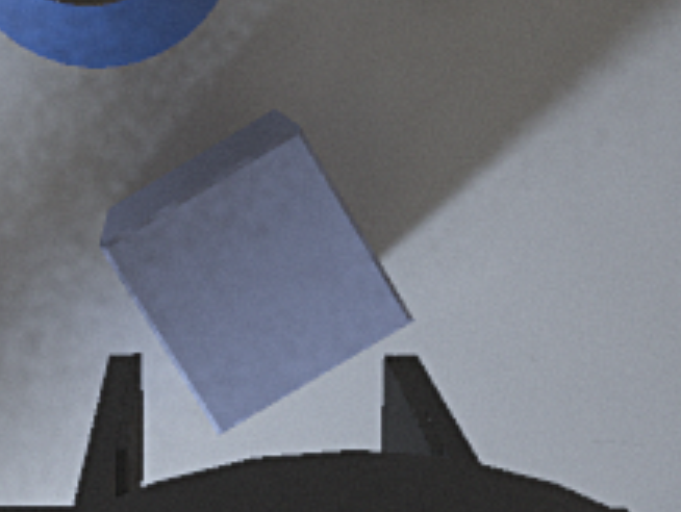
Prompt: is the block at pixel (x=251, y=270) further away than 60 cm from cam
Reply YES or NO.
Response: NO

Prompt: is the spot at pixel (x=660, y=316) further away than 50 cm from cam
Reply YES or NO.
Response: NO

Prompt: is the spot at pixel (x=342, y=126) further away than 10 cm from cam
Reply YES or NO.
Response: YES

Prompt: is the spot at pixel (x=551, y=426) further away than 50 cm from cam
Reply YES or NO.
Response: NO

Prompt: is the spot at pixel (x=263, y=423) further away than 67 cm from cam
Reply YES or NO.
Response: NO

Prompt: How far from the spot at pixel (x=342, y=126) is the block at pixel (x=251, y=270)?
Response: approx. 0.065 m

